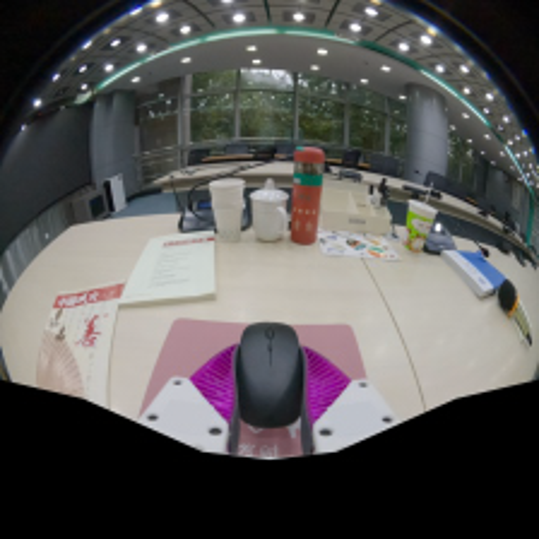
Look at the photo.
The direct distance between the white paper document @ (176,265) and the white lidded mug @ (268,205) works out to 229 mm.
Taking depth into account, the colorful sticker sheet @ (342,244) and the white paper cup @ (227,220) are 287 mm apart.
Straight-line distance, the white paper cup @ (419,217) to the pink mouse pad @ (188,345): 561 mm.
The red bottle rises 213 mm from the tabletop.
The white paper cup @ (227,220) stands 86 mm high.
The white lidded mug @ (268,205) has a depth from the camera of 442 mm.
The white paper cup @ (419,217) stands 132 mm high.
